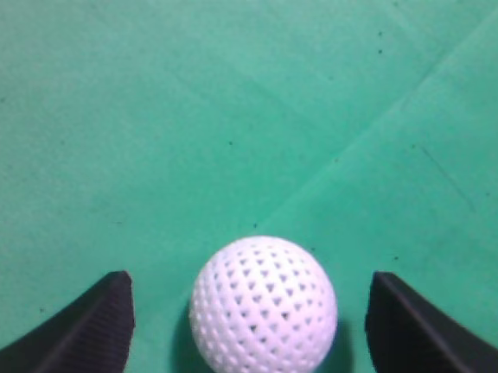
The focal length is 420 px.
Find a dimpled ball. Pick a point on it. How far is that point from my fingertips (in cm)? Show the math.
Where the fingertips would meet: at (254, 304), depth ≈ 12.0 cm
Dimpled ball: at (264, 314), depth ≈ 9.6 cm
Forward = object depth - fingertip depth = 9.6 - 12.0 = -2.4 cm
Right of the fingertips ≈ 0.2 cm
Down from the fingertips ≈ -0.4 cm
Straight-line distance = sqrt(forward^2 + right^2 + down^2) = sqrt((-2.4)^2 + 0.2^2 + (-0.4)^2) = 2.4 cm
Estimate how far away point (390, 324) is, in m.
0.10
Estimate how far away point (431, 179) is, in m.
0.15
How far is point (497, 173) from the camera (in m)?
0.15
